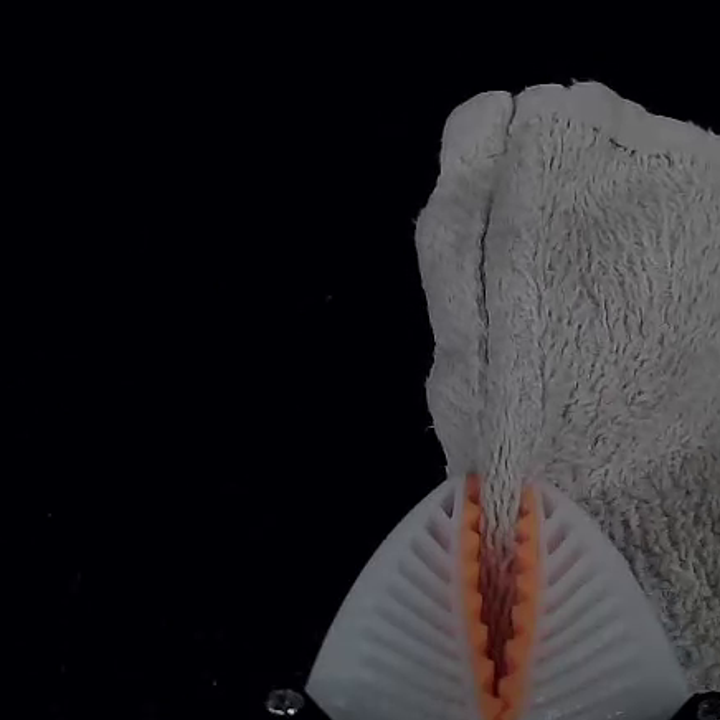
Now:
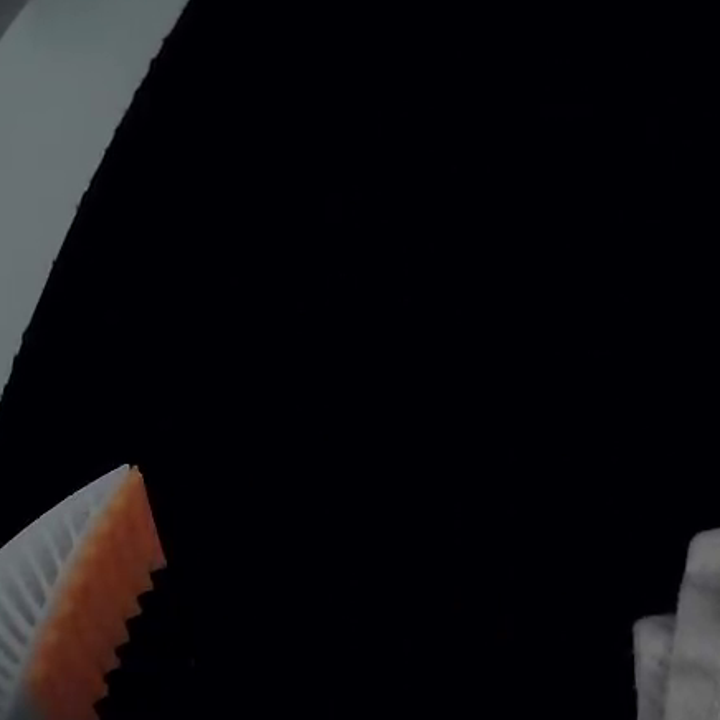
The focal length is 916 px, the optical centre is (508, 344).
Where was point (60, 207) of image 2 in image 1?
out of view
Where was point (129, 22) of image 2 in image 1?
out of view
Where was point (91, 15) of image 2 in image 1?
out of view
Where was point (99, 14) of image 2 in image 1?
out of view
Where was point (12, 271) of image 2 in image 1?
out of view
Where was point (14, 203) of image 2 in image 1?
out of view
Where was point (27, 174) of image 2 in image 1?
out of view
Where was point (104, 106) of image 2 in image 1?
out of view
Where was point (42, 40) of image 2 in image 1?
out of view
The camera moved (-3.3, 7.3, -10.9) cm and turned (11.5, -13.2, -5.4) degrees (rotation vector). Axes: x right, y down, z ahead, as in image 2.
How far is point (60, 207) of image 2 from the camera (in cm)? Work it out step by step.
Match in image 1: out of view, so can't triangulate
Estimated depth: about 41.5 cm
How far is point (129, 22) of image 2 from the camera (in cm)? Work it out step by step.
Match in image 1: out of view, so can't triangulate
Estimated depth: about 53.3 cm
